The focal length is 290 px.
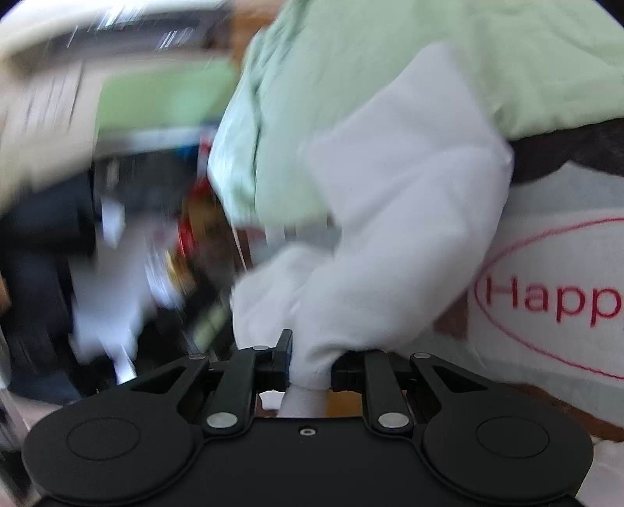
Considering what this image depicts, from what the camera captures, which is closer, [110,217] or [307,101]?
[307,101]

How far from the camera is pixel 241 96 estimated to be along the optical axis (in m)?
0.535

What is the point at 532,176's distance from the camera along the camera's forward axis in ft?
0.458

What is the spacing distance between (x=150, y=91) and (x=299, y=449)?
122.1 centimetres

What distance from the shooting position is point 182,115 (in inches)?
34.85

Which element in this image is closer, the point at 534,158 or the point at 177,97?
the point at 534,158

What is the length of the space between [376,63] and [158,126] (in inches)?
36.80

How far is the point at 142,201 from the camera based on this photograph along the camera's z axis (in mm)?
821

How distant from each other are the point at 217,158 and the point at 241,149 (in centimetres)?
11.1

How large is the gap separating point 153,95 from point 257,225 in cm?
76.2

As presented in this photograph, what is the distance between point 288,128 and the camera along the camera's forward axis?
0.415 meters

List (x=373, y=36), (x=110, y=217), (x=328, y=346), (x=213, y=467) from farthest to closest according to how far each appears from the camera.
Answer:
(x=110, y=217) → (x=373, y=36) → (x=328, y=346) → (x=213, y=467)

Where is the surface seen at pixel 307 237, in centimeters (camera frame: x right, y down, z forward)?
(0.2, -4.6, 42.8)

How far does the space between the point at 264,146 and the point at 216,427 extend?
1.822ft

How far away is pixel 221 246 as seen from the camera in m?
0.783

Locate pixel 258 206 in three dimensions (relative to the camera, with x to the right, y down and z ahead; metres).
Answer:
(-0.102, -0.132, 0.607)

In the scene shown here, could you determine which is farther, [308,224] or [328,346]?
[308,224]

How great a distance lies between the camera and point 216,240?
2.556 feet

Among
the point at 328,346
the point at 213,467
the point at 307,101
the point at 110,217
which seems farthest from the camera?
the point at 110,217

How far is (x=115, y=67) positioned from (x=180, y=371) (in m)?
1.373

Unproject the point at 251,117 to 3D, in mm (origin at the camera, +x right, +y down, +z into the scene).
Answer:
(-112, -311, 531)

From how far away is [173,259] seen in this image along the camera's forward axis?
819 mm

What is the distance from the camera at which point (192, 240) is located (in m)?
0.771
